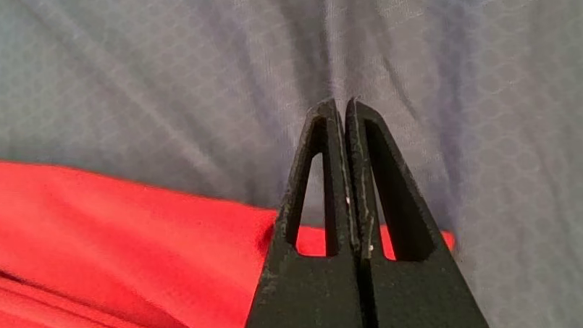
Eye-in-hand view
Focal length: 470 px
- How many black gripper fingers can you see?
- You can see two black gripper fingers.
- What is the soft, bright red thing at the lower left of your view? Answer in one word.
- Cloth
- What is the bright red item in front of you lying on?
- It is lying on a grey surface with a faint hexagon pattern.
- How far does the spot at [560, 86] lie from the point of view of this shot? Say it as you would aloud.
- sixteen centimetres
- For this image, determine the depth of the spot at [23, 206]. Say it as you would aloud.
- twenty-two centimetres
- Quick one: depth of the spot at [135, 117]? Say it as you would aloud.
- twenty-two centimetres
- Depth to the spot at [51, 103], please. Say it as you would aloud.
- twenty-three centimetres
